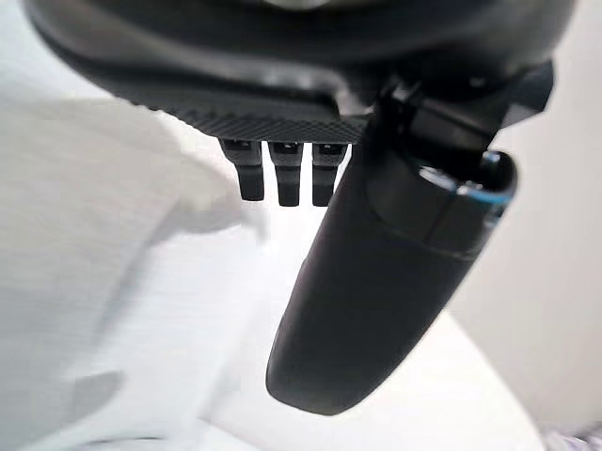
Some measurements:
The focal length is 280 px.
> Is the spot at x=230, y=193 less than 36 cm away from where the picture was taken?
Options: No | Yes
Yes
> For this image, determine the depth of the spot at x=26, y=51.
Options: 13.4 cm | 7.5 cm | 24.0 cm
13.4 cm
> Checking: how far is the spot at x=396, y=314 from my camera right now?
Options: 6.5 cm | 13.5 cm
6.5 cm
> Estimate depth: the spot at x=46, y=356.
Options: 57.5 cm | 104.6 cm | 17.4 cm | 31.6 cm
17.4 cm
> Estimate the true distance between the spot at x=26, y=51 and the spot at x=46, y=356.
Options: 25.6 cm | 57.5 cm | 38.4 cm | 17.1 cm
17.1 cm
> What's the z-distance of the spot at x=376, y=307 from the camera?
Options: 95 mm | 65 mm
65 mm
